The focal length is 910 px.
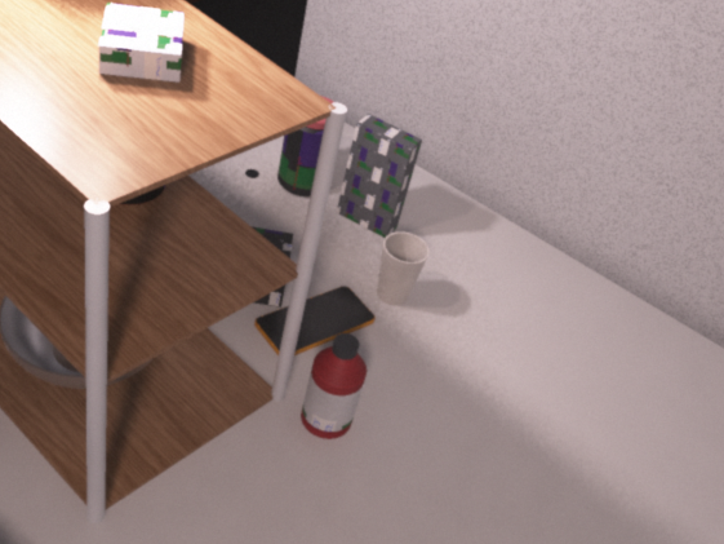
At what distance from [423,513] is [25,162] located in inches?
24.21

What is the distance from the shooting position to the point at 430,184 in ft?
5.09

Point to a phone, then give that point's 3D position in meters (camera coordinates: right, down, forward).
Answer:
[318,319], at (-0.060, 0.066, 1.254)

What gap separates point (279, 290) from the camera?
1246 millimetres

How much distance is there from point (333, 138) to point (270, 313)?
421mm

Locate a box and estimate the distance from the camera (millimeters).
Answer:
(141, 43), 826 millimeters

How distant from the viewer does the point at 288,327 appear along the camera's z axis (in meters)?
1.06

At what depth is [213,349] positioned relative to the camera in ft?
3.87

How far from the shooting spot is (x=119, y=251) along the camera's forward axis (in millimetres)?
973

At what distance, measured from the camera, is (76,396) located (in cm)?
108.7

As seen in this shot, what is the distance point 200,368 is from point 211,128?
43.6 centimetres

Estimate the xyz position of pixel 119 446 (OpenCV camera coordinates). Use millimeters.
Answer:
(-277, 199, 1048)

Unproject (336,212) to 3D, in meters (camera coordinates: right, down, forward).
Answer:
(-0.041, -0.094, 1.446)

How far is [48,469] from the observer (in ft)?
3.33

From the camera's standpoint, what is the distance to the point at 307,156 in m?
1.40

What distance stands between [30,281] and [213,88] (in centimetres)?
27.3

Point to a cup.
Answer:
(398, 272)
